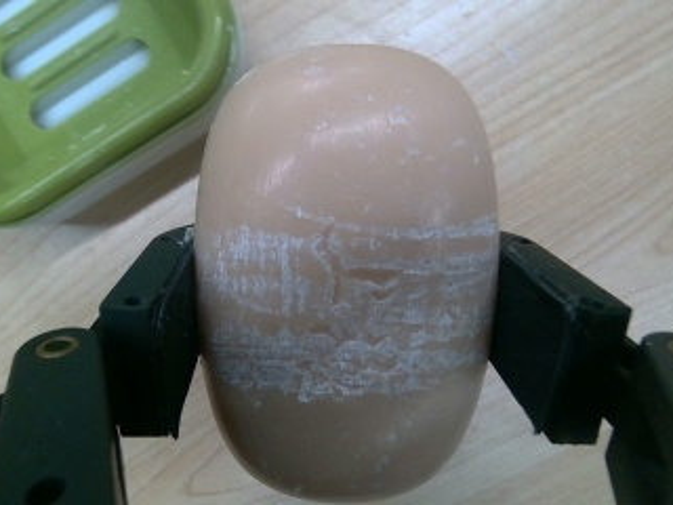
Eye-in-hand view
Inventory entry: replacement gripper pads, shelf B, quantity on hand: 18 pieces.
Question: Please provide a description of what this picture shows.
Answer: A black gripper holds a rounded tan object with whitish scuff marks across its surface above a light wood-grain surface, with part of a slotted green dish visible in the upper left corner.

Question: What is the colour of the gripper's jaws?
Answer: The gripper's jaws are black.

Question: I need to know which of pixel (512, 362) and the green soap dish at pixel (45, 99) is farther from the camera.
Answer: The green soap dish at pixel (45, 99).

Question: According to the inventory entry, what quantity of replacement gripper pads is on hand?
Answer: 18 pieces

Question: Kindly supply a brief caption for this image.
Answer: Scuffed oval bar held by gripper

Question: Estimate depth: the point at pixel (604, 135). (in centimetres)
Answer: 15.6 centimeters.

